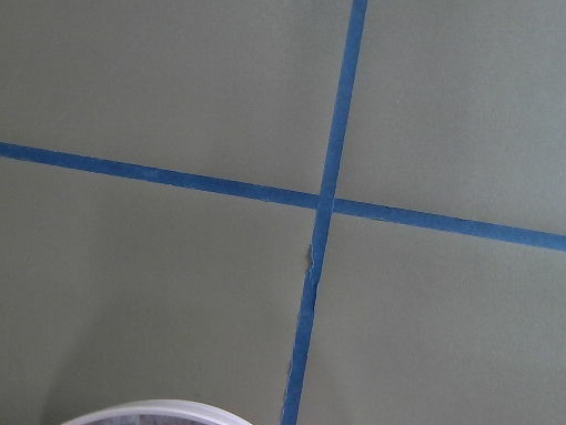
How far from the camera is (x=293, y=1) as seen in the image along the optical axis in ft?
1.157

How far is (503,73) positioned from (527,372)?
0.198m

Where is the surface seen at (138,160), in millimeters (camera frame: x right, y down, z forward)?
(-100, -36, 349)

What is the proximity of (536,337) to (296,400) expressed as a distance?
161 mm

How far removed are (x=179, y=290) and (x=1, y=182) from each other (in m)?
0.145

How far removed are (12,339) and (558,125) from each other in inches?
15.54

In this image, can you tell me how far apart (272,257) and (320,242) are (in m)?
0.034

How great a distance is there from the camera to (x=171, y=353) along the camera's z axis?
1.126ft

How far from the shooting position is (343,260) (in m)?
0.345

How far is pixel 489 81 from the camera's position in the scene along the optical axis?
0.348 m

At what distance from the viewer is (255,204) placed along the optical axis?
1.138 feet

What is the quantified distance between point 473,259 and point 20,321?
30.7cm

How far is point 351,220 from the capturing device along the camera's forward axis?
0.346 metres

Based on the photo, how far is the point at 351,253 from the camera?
34.5 cm

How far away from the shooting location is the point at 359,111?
1.144ft

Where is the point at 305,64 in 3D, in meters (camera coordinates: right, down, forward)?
(0.016, -0.101, 0.351)

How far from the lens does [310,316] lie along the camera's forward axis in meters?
0.343

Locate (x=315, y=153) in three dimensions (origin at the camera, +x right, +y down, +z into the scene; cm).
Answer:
(2.2, -4.0, 34.8)
